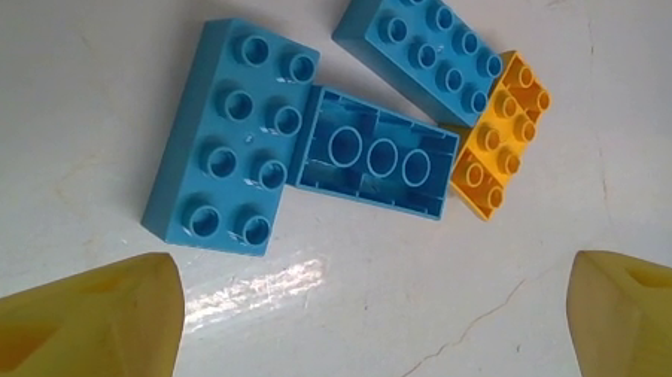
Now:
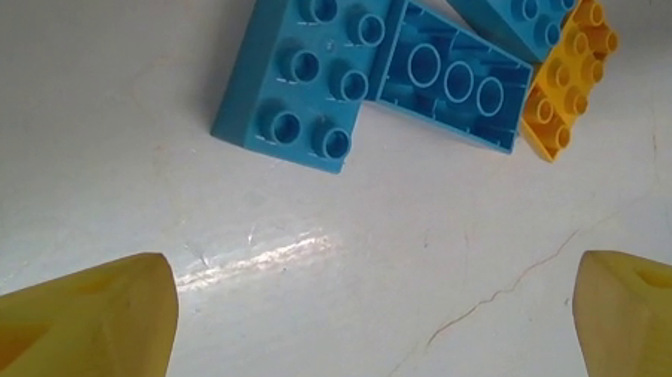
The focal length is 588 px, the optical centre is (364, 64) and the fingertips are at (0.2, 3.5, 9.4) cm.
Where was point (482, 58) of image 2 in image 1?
[409, 130]
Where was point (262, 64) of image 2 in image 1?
[183, 162]
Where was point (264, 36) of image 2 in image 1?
[186, 134]
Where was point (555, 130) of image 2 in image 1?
[487, 191]
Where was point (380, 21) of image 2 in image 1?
[297, 112]
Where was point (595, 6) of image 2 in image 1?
[524, 69]
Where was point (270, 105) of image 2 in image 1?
[191, 200]
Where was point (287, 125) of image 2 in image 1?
[206, 219]
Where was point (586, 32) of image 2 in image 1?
[515, 94]
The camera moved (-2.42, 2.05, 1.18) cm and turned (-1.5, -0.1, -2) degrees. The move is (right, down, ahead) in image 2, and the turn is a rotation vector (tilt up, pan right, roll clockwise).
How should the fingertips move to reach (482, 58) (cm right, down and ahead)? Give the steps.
Match in image 1: (409, 130)
Lens distortion: small
Without the rotation = (409, 130) rotated by (1.5, 0.1, 2) degrees = (408, 116)
Disparity in x = 408 - 482 = -74 px
Pixels from centre = 408 - 364 = 44 px
Depth = (focal length * move right - pixels from centre * move ahead) / disparity = (588 * (-2.42) - 44 * 1.18) / (-74) = (-1422.96 - 51.92) / (-74) = -1474.88 / (-74) = 19.9 cm
Right of the camera = (x - centre x) * depth / focal length = (482 - 364) * 19.9 / 588 = 4.0 cm
Down from the camera = (y - centre y) * depth / focal length = (58 - 64) * 19.9 / 588 = -0.2 cm
Offset = (right, down, depth) - fingertips = (4.0, -0.2, 19.9) - (0.2, 3.5, 9.4) = (3.8, -3.7, 10.5) cm
Would the fingertips close on that exact spot? no
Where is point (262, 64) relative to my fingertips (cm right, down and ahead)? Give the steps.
Match in image 1: (183, 162)
Lens distortion: small
Without the rotation = (183, 162) rotated by (1.5, 0.1, 2) degrees = (182, 140)
Disparity in x = 182 - 262 = -80 px
Pixels from centre = 182 - 364 = -182 px
Depth = (focal length * move right - pixels from centre * move ahead) / disparity = (588 * (-2.42) - (-182) * 1.18) / (-80) = (-1422.96 - (-214.76)) / (-80) = -1208.2 / (-80) = 15.1 cm
Right of the camera = (x - centre x) * depth / focal length = (262 - 364) * 15.1 / 588 = -2.6 cm
Down from the camera = (y - centre y) * depth / focal length = (64 - 64) * 15.1 / 588 = 0.0 cm
Offset = (right, down, depth) - fingertips = (-2.6, 0.0, 15.1) - (0.2, 3.5, 9.4) = (-2.8, -3.5, 5.7) cm
Would the fingertips close on that exact spot? no
